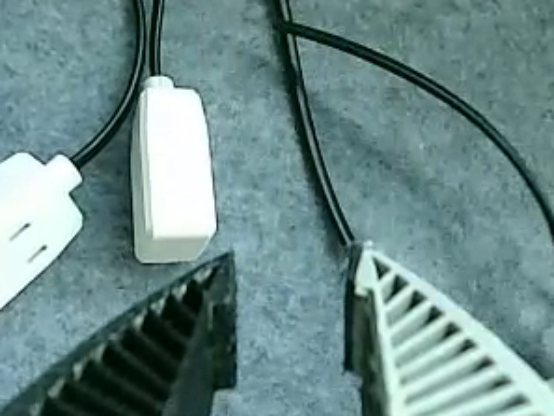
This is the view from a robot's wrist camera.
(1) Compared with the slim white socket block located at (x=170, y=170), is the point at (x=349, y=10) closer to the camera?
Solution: no
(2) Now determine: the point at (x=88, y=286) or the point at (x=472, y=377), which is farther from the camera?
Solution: the point at (x=88, y=286)
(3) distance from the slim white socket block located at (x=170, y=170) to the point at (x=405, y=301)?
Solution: roughly 13.8 cm
